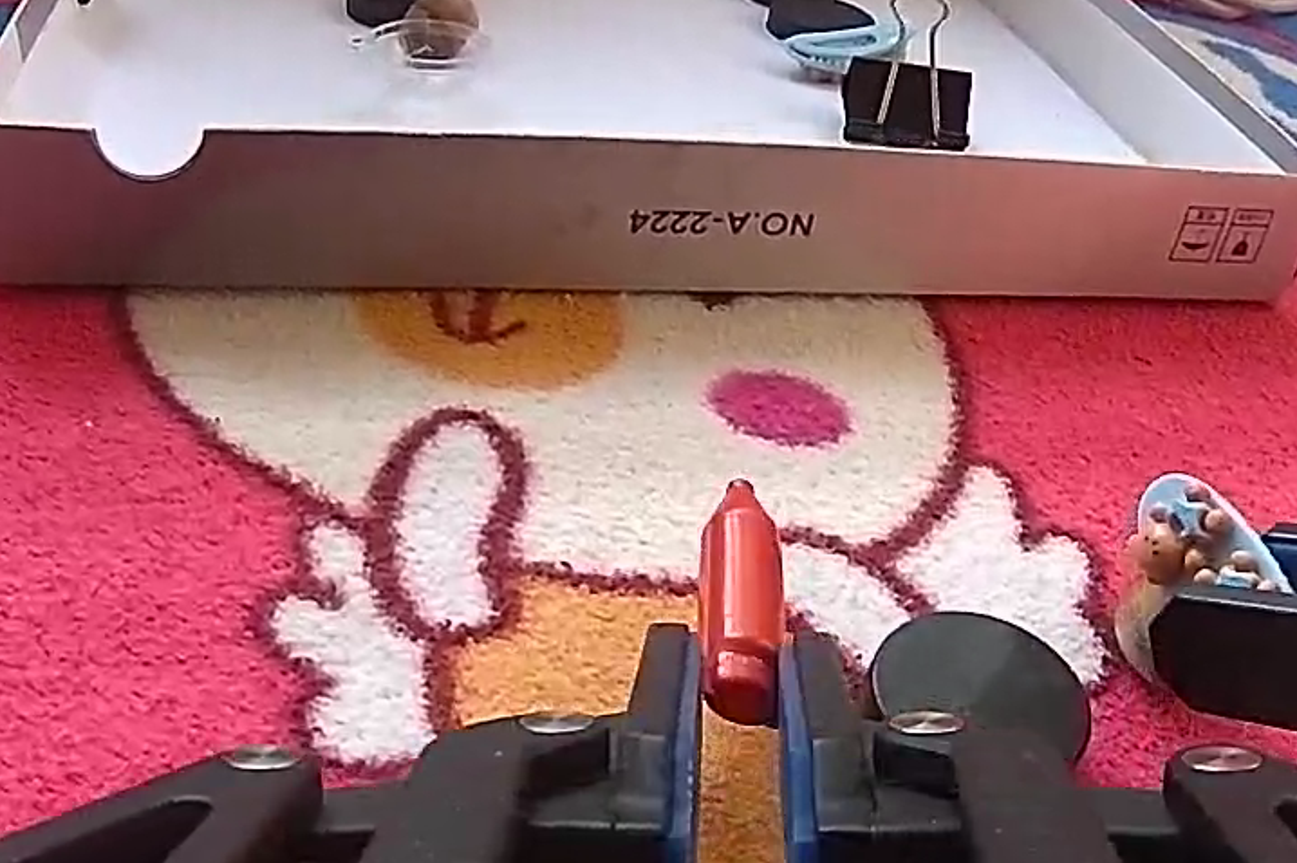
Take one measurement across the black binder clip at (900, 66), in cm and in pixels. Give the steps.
True size ≈ 3.1 cm
Opposite edges: (849, 62), (964, 71)
Size in the image = √((964 − 849)² + (71 − 62)²) = 115 px
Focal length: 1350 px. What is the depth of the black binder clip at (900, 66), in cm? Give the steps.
Distance from the camera = focal length × true size ÷ size in the image = 1350 × 3.1 ÷ 115 = 36.4 cm
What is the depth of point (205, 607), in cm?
18.4
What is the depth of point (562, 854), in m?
0.096
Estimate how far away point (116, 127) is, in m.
0.287
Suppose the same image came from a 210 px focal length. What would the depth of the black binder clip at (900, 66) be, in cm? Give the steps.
Distance from the camera = focal length × true size ÷ size in the image = 210 × 3.1 ÷ 115 = 5.7 cm
